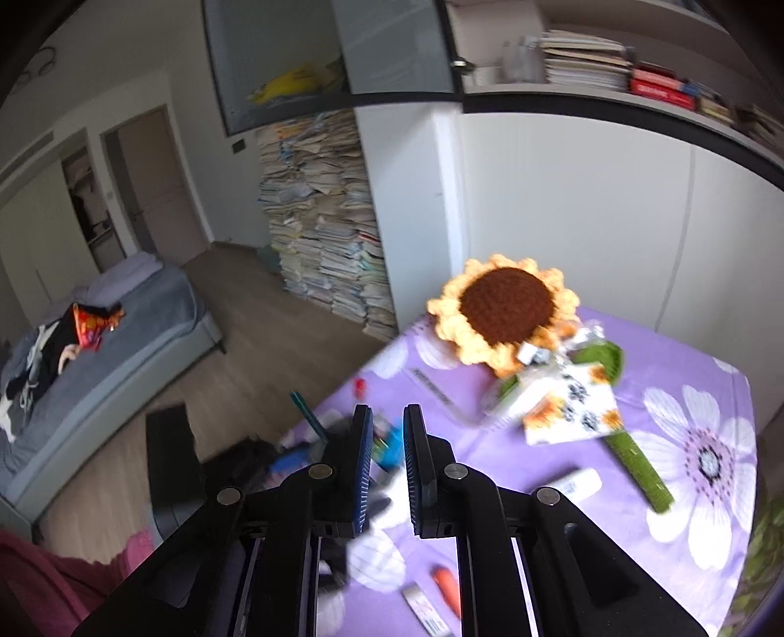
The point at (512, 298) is 7.5 cm above the work surface.
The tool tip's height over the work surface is 17.4 cm.
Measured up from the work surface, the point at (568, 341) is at 5.0 cm.
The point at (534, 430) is 2.5 cm above the work surface.
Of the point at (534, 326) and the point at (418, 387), the point at (418, 387) is lower.
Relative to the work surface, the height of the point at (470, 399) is 0.0 cm.
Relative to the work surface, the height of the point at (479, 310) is 5.9 cm.
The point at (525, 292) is 7.8 cm above the work surface.
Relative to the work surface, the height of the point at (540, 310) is 6.1 cm.
